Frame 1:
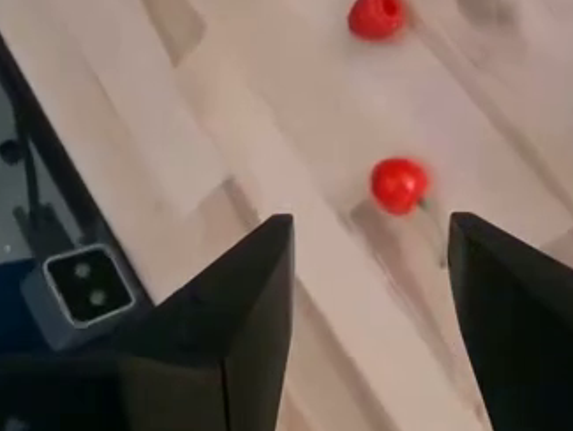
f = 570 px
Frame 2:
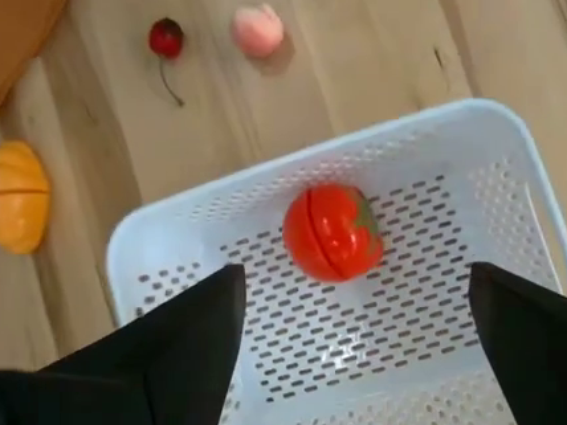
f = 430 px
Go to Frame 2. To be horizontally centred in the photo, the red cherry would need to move right.
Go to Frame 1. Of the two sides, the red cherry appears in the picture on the right.
